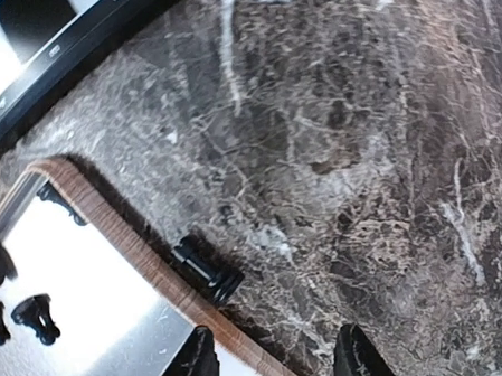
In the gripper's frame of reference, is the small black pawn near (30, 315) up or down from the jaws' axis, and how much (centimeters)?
It's 4.2 cm down in the gripper's frame.
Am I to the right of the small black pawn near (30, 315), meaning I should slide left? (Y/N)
Y
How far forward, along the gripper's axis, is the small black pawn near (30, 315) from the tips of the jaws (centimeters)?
Close to 3.1 cm.
